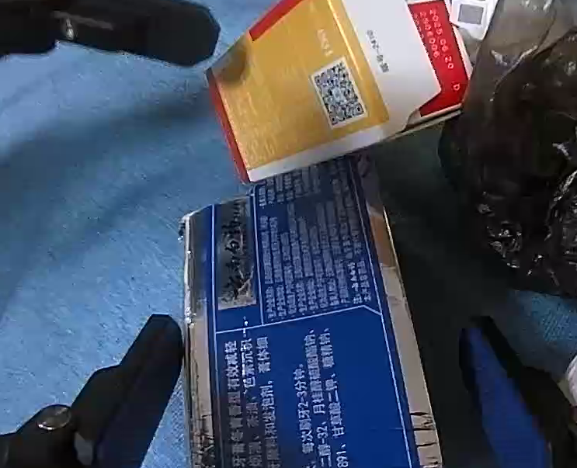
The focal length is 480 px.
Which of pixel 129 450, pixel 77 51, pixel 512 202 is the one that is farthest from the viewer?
pixel 77 51

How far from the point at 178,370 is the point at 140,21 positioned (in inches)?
3.50

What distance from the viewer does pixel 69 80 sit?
0.271 m

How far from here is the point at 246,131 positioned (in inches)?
6.05

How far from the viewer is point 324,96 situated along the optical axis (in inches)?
4.65

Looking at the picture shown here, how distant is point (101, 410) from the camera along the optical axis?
81mm

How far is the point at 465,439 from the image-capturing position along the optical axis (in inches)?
4.56

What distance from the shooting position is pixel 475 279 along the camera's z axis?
0.140m

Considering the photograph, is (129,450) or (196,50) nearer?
(129,450)

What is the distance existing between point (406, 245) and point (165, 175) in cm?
10.7

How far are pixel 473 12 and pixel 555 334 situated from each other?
0.095 metres

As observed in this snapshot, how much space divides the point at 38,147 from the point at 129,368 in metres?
0.197

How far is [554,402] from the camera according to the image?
0.076 metres

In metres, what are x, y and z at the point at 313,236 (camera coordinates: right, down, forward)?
(0.006, 0.001, 0.118)

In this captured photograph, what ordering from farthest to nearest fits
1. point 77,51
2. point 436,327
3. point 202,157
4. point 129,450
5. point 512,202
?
point 77,51 > point 202,157 > point 436,327 > point 512,202 > point 129,450

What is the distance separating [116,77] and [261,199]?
17.7 centimetres

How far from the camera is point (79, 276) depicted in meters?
0.182

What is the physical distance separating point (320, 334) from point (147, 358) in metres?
0.039

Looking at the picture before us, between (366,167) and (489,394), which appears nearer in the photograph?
(489,394)

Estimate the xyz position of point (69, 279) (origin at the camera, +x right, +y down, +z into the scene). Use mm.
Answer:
(-91, 20, 183)

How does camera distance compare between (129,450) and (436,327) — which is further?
(436,327)

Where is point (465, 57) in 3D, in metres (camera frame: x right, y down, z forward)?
(0.047, -0.046, 0.114)

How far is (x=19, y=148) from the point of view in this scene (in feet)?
0.806
